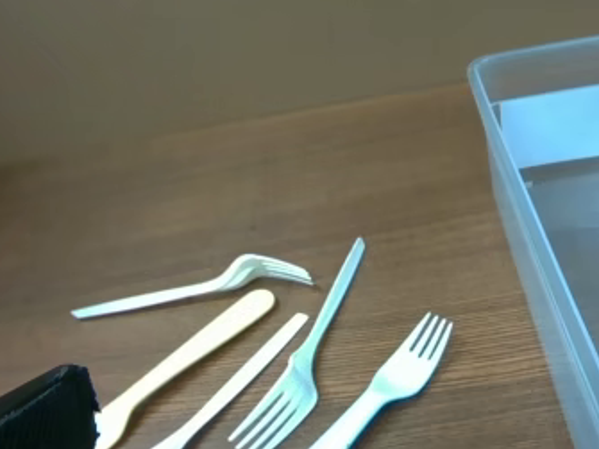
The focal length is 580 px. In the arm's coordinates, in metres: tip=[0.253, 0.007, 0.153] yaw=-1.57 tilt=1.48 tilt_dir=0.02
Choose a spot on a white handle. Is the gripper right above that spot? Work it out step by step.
White handle: pixel (249, 310)
Going straight down, the gripper lands: below the picture
Error right in the picture ~ -0.109 m
Error up in the picture ~ 0.206 m
Picture right, in the arm's axes = (cos(yaw), sin(yaw)) = (cos(-1.57), sin(-1.57)) = (0.001, -1.000)
Picture up, in the arm's axes = (-sin(yaw), cos(yaw)) = (1.000, 0.001)
Move = error right * picture right + error up * picture up = -0.109 * (0.001, -1.000) + 0.206 * (1.000, 0.001) = (0.206, 0.109) m
Goal = tip + move = (0.253, 0.007) + (0.206, 0.109) = (0.459, 0.116) m
Length of the move = sqrt(0.206**2 + 0.109**2) = 0.233 m
Lined up (within 0.02 m)? 0.233 >= 0.02, so no
